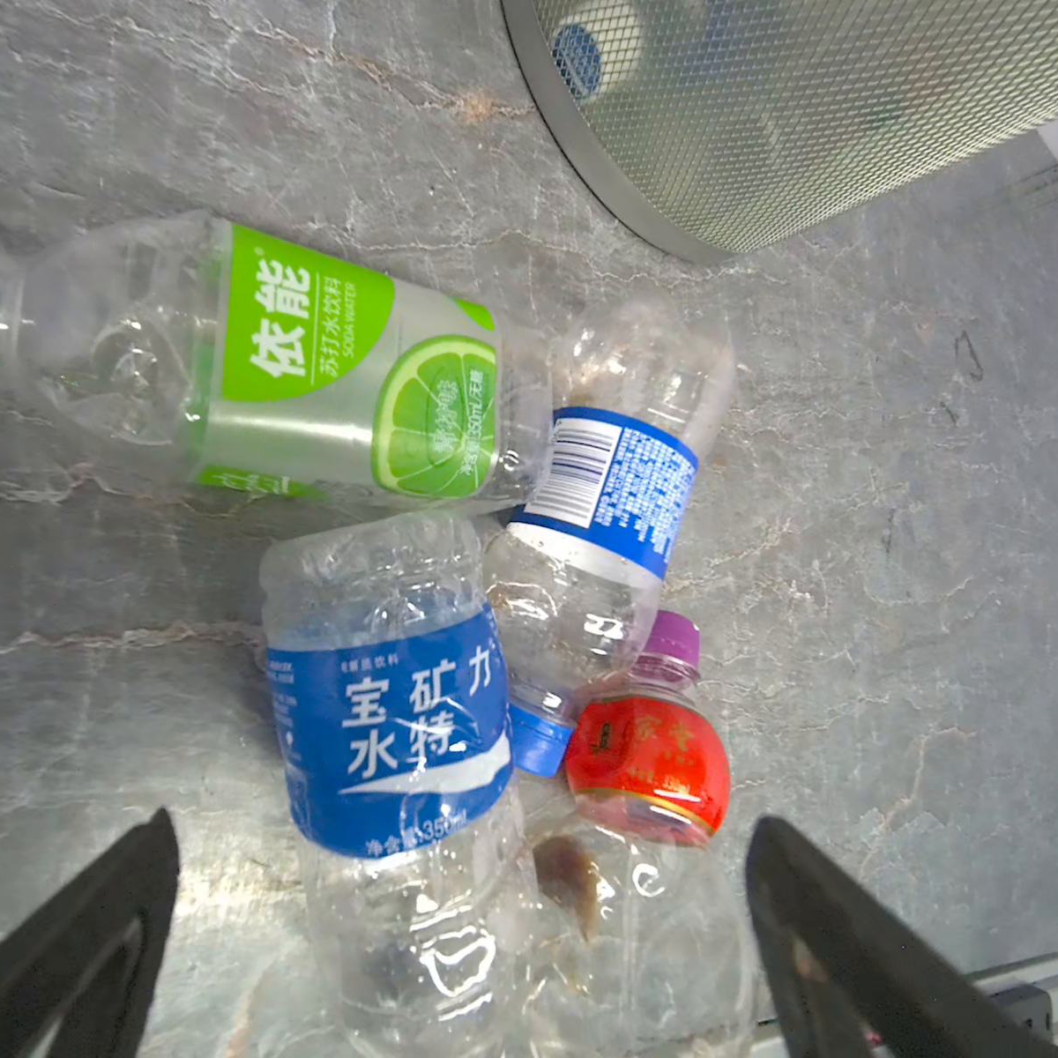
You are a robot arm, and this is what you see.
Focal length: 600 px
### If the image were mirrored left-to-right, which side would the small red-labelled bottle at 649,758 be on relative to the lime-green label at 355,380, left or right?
Left

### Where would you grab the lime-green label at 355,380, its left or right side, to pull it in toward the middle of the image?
Right

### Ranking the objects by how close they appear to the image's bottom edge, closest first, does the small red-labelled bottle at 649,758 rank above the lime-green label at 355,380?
Yes

